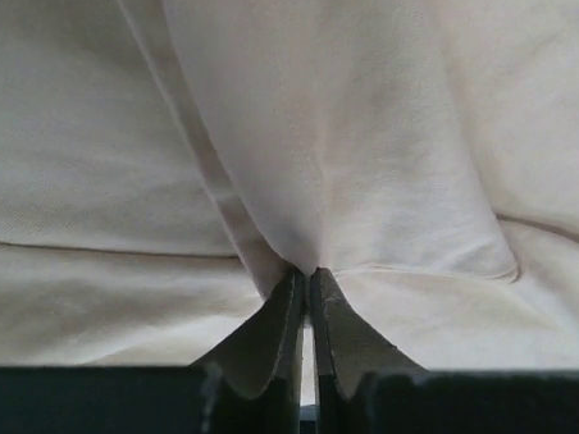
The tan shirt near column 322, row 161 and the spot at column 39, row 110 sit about 70 mm from each other.
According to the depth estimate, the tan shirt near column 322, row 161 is 139 mm from the camera.
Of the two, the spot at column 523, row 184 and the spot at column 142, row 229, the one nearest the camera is the spot at column 142, row 229.
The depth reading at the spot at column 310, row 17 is 111 mm.
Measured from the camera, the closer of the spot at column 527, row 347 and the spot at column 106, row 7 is the spot at column 106, row 7.
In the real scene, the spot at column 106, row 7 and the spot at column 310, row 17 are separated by 42 mm, point to point.
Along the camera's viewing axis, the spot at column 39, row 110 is 108 mm out.
